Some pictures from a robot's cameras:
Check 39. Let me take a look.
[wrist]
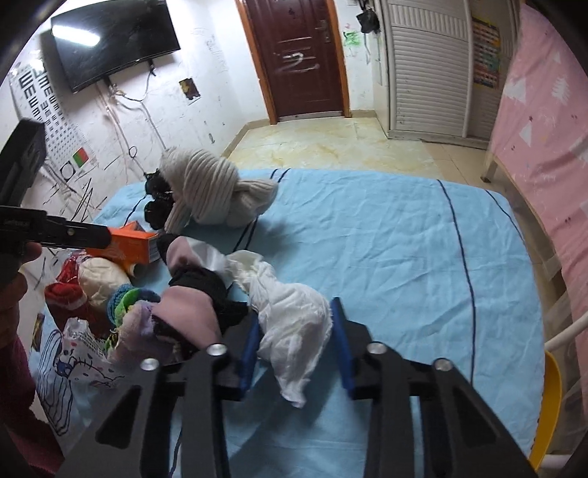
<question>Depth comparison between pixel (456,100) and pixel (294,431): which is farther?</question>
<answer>pixel (456,100)</answer>
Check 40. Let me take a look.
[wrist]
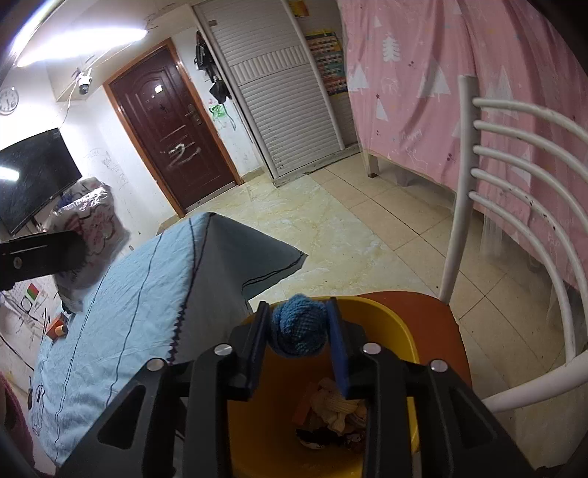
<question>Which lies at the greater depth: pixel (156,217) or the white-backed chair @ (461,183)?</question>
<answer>pixel (156,217)</answer>
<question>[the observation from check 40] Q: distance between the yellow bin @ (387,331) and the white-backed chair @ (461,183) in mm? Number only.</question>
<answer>247</answer>
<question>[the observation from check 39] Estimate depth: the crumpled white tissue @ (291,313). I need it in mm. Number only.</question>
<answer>97</answer>
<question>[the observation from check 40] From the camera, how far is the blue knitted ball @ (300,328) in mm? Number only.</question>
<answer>103</answer>
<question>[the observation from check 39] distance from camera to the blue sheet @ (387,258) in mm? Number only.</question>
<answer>142</answer>
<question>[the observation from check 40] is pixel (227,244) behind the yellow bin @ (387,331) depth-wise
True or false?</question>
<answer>true</answer>
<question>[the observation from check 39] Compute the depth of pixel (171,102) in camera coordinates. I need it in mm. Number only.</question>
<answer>1188</answer>
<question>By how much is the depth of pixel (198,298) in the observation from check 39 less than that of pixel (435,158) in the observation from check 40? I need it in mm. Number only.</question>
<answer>844</answer>
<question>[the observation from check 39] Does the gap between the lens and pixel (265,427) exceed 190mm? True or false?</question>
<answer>false</answer>
